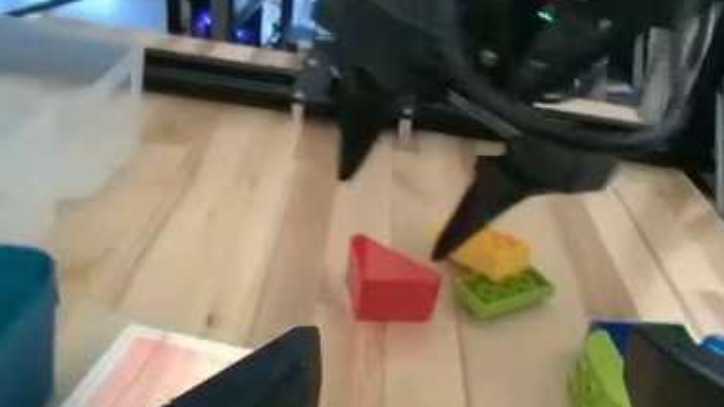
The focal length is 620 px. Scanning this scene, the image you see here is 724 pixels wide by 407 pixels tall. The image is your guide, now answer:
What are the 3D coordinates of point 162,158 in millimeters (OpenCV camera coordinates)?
(-161, -36, 531)

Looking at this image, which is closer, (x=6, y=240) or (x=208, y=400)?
(x=208, y=400)

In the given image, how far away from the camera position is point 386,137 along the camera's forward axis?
0.623m

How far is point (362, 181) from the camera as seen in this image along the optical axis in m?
0.536

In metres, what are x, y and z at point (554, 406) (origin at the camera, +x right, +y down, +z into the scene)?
(0.108, 0.113, 0.333)

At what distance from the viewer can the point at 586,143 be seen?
0.265 meters

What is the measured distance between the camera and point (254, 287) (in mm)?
397

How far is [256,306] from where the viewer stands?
38.1cm

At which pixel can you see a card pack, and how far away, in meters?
[164, 377], 0.299 meters

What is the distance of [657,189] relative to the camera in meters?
0.599

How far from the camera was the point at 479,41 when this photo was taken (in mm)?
267

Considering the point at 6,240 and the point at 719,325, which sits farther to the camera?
the point at 719,325

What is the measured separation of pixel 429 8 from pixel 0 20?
449 mm

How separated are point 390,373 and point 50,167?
0.249 m

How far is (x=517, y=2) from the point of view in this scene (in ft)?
0.902

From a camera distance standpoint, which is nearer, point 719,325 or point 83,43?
point 719,325

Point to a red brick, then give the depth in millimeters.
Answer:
(394, 281), 365 millimeters

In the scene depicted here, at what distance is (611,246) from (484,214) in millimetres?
229

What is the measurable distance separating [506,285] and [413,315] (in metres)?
0.070
